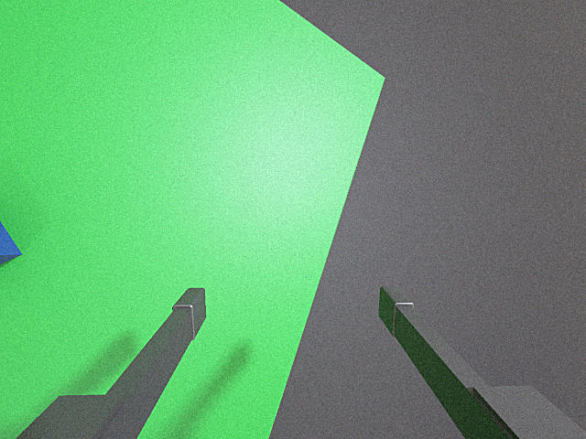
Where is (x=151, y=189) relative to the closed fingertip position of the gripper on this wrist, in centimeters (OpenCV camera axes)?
(-12.1, -7.1, 8.2)

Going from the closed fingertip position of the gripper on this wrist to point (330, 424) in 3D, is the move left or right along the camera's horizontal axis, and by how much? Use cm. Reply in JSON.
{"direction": "right", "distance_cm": 14.8}

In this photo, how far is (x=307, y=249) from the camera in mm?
281

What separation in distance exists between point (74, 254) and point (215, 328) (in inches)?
4.93

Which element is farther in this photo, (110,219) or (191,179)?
(191,179)

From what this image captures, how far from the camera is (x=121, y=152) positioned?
8.90 inches

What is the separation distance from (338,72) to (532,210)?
6.597 ft

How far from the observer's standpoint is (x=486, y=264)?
1491 mm

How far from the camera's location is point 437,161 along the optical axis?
4.685ft

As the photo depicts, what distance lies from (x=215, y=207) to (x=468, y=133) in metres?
1.748

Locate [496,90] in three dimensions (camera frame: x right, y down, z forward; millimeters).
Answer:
(1273, -809, 1690)

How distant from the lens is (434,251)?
4.447ft

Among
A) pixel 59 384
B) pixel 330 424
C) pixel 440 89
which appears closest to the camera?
pixel 59 384

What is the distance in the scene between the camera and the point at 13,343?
0.189 metres

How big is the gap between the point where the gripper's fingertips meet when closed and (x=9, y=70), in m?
0.271

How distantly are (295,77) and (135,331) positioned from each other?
0.947ft

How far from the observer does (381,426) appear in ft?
3.746

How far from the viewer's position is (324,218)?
11.50 inches

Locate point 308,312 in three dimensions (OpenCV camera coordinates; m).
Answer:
(0.015, 0.094, 0.274)

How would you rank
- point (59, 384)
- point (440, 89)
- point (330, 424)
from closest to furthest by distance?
point (59, 384)
point (330, 424)
point (440, 89)

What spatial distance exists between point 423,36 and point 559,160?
1349mm

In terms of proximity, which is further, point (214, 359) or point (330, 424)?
point (330, 424)

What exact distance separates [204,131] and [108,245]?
5.03 inches

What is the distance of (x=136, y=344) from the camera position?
0.217 metres

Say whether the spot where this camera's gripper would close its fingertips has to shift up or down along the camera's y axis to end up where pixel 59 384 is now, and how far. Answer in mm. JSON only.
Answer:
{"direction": "down", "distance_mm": 74}

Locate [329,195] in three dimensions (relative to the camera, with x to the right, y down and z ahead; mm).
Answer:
(40, -27, 297)
